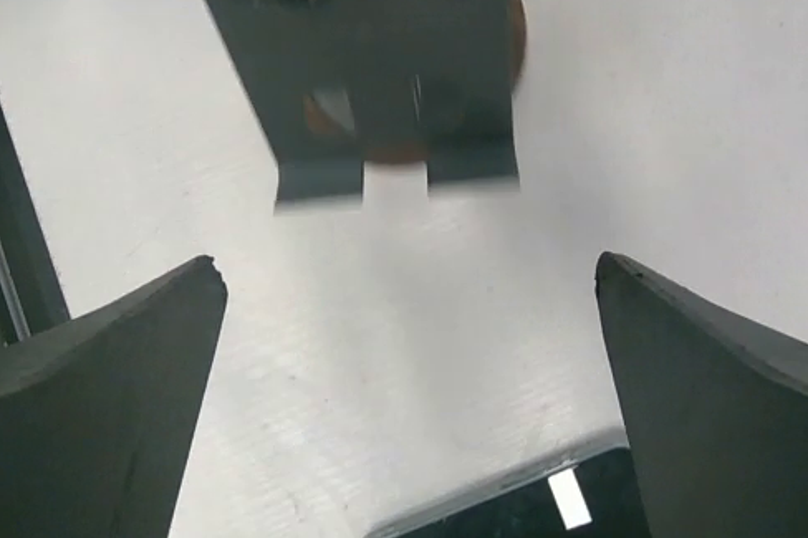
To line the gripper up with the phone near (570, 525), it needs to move 73 mm to the right.
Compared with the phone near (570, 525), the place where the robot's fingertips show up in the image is higher.
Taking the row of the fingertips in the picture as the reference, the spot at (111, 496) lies below it.
